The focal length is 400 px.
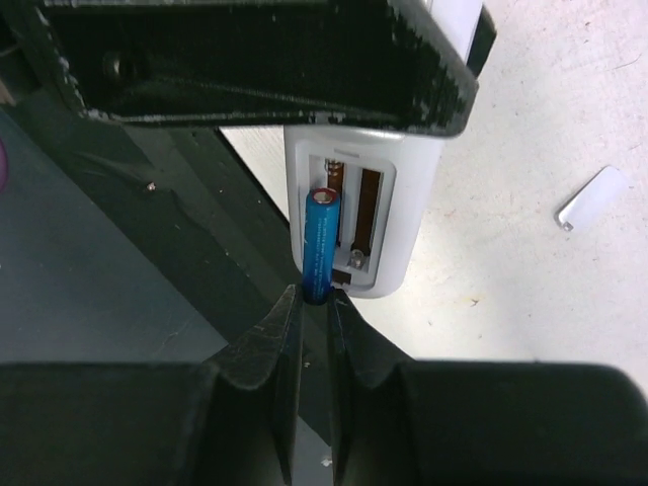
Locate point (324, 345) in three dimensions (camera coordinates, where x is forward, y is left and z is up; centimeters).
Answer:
(43.0, -0.3, -11.2)

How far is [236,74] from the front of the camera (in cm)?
8.3

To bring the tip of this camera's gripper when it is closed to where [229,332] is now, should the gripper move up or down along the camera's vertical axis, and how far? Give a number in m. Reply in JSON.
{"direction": "down", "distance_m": 0.078}

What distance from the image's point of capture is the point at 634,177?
33.6cm

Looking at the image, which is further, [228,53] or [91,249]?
[91,249]

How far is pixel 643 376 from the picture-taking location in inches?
17.36

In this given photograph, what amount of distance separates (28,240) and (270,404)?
42.9 cm

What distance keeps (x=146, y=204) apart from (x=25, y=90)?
0.292 metres

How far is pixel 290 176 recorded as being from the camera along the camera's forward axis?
0.118m

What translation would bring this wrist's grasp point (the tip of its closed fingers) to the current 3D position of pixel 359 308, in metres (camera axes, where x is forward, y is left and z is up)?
(0.258, -0.042, -0.049)

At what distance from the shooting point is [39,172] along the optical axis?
34.5cm

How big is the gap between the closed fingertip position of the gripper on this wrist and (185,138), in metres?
0.236

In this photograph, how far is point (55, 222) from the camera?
1.208 feet

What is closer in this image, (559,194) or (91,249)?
(559,194)

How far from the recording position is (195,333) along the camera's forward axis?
427 millimetres

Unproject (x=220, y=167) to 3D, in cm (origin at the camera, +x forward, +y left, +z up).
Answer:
(34.1, 8.7, 6.3)

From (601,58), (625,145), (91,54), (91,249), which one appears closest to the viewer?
(91,54)

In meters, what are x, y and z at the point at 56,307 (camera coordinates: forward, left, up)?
(0.411, 0.277, -0.068)

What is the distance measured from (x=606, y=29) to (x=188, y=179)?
0.342m

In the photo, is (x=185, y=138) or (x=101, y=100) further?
(x=185, y=138)

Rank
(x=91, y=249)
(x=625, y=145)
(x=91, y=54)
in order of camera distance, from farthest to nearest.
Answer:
(x=91, y=249)
(x=625, y=145)
(x=91, y=54)

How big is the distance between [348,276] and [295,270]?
245mm

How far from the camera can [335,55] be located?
7.6 centimetres

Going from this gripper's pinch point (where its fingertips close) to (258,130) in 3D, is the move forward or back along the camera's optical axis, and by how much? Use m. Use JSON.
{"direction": "forward", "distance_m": 0.176}

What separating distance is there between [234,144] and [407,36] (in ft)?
0.918

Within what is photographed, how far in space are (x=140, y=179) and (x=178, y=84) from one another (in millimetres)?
290

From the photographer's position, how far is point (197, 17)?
75mm
